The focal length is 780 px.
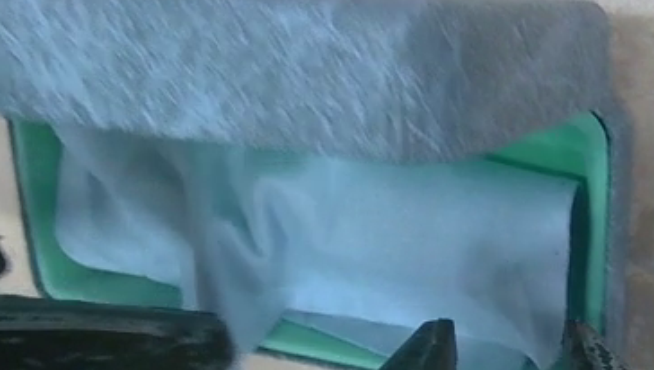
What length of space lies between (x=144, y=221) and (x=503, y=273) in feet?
0.306

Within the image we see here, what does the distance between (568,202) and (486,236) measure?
1.9cm

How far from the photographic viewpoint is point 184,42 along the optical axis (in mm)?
93

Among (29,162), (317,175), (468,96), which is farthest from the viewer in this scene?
(29,162)

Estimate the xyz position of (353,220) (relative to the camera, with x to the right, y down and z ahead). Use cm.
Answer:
(0.6, 0.7, 16.8)

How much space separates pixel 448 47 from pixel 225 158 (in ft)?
0.370

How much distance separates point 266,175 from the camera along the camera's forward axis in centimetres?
17.8

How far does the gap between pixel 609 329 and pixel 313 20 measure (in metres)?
0.102

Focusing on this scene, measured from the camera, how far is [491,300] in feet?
0.506

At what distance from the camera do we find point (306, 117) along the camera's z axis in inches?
3.30

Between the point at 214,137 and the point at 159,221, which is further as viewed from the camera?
the point at 159,221

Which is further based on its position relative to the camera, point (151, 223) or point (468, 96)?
point (151, 223)

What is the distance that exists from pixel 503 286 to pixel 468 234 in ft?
0.041

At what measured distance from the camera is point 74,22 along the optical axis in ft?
0.333

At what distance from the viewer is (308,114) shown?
0.084 metres

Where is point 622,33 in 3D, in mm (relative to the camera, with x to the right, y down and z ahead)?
(57, -30, 145)

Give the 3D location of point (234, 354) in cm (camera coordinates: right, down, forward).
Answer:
(-1.9, 3.7, 17.5)

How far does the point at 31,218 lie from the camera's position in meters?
0.229

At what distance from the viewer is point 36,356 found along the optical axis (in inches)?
5.48

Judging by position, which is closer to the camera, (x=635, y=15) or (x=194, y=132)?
(x=194, y=132)

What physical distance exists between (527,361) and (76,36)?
0.105 m

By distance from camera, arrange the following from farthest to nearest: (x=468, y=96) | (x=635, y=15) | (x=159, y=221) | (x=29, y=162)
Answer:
(x=29, y=162) → (x=159, y=221) → (x=635, y=15) → (x=468, y=96)

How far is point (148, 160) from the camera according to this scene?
19.9 cm
